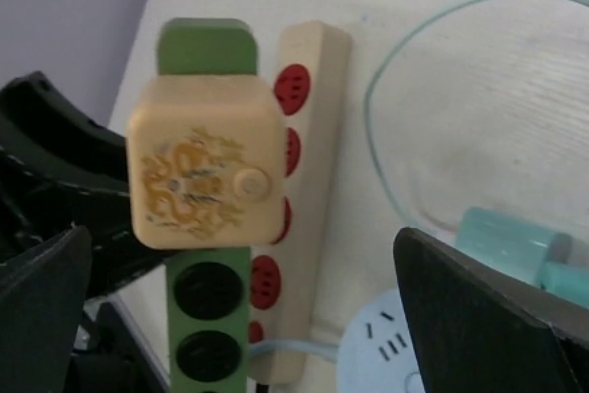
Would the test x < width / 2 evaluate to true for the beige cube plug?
Yes

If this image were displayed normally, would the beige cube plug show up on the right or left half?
Left

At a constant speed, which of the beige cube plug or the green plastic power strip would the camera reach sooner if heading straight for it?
The beige cube plug

